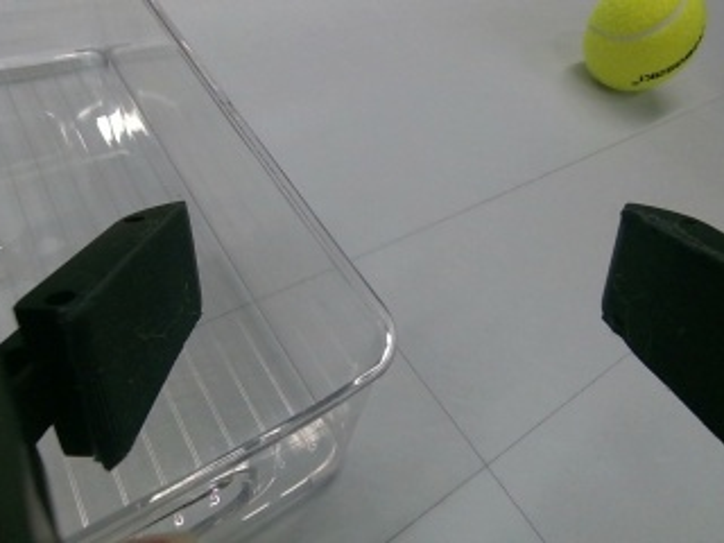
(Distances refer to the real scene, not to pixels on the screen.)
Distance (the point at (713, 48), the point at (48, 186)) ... 18.7 inches
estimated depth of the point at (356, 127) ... 10.0 inches
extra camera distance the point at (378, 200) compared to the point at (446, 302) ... 1.2 inches
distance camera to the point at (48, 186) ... 7.9 inches
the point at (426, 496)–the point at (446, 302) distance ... 2.9 inches
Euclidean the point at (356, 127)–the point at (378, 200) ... 2.1 inches
